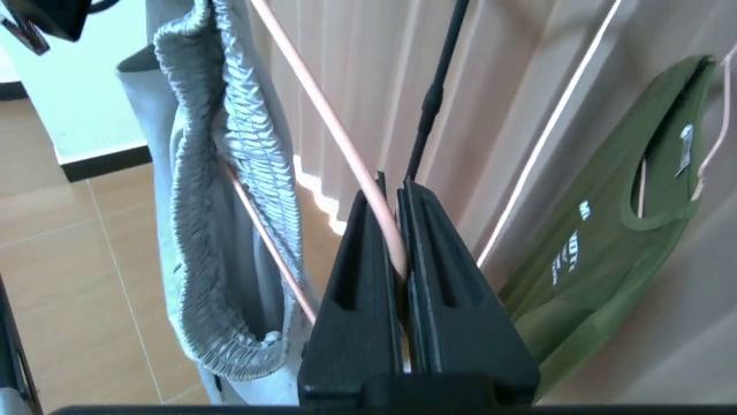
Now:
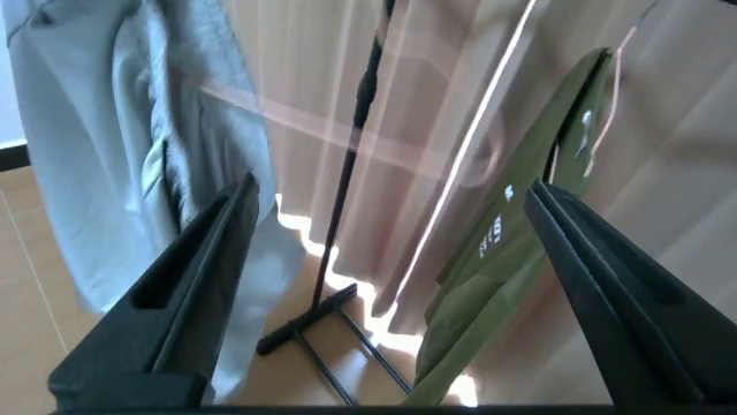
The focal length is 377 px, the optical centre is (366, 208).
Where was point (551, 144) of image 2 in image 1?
[637, 160]
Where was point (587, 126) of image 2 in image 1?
[689, 142]
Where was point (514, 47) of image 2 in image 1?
[592, 56]
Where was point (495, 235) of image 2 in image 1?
[571, 254]
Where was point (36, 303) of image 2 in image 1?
[119, 298]
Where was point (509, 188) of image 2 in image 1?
[584, 204]
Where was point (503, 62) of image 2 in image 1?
[579, 71]
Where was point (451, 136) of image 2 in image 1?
[519, 147]
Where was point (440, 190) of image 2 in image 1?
[504, 203]
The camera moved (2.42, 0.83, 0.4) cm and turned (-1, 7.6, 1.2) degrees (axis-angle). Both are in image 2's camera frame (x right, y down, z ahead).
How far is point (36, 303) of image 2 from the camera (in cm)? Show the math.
In image 1: (119, 298)
Lens distortion: small
Without the rotation = (119, 298) rotated by (1, -7.6, -1.2) degrees = (44, 306)
Disparity in x = 44 − 36 = 8 px, too small to triangulate
Estimated depth ≈ 105.0 cm
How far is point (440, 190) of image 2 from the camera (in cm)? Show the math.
In image 1: (504, 203)
Lens distortion: small
Without the rotation = (504, 203) rotated by (1, -7.6, -1.2) degrees = (449, 194)
Disparity in x = 449 − 440 = 9 px, too small to triangulate
Estimated depth ≈ 82.8 cm
